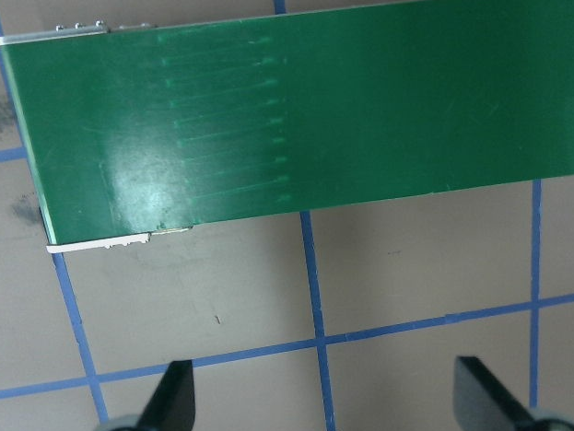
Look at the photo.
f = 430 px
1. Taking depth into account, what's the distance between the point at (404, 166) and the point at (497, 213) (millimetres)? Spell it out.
one hundred fifty-nine millimetres
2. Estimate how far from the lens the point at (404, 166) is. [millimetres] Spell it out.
three hundred forty-seven millimetres
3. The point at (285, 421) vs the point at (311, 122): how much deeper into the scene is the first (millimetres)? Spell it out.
one hundred forty-two millimetres
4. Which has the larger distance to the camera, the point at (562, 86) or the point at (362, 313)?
the point at (362, 313)
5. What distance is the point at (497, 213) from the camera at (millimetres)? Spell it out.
four hundred forty-one millimetres
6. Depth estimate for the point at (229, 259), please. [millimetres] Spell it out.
four hundred twenty-seven millimetres
